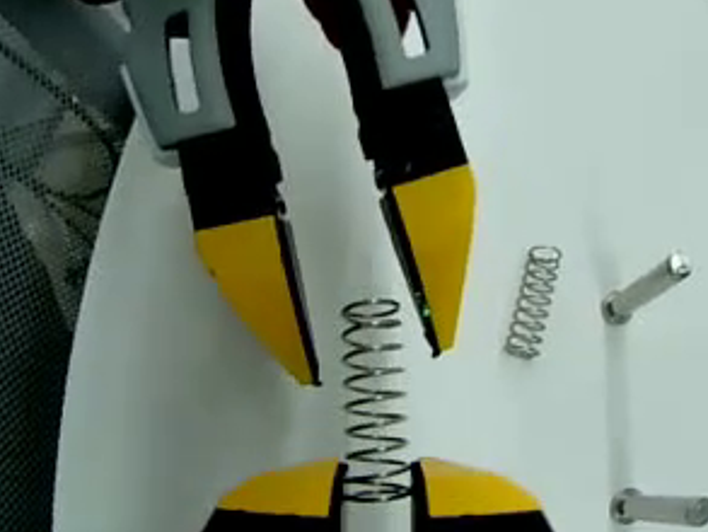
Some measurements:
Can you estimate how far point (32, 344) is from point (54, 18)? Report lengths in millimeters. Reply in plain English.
Point (54, 18) and point (32, 344) sit about 171 millimeters from each other.
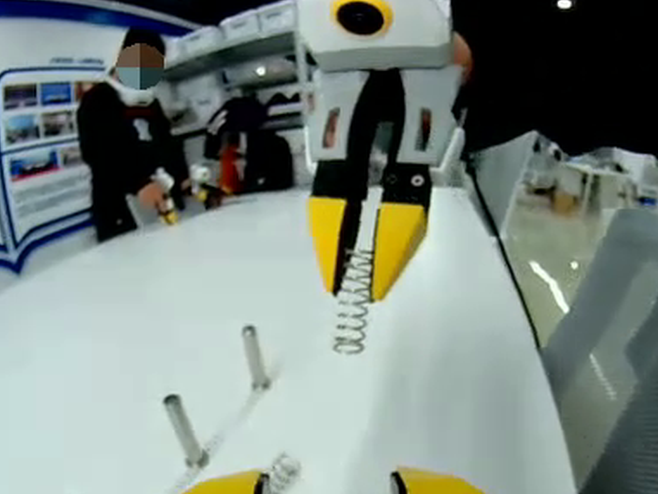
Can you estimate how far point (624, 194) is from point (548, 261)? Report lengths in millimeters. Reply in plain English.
Point (548, 261) and point (624, 194) sit about 2639 millimeters from each other.
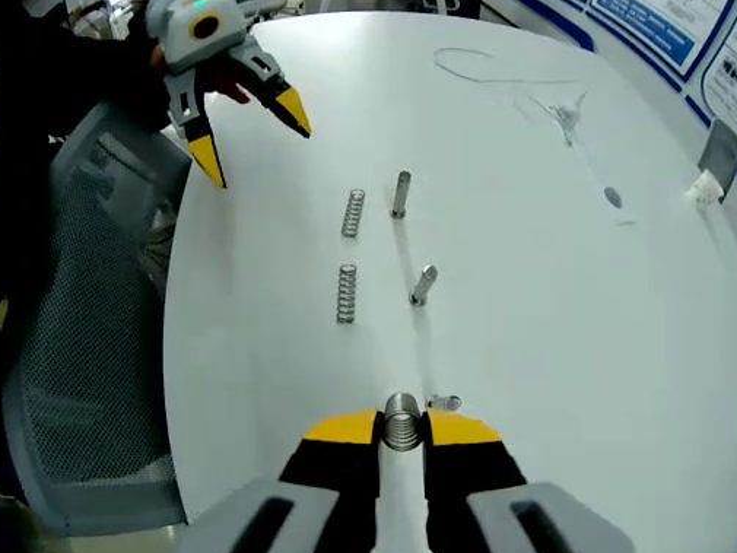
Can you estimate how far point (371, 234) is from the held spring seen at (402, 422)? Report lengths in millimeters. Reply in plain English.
The held spring seen at (402, 422) and point (371, 234) sit about 214 millimeters from each other.
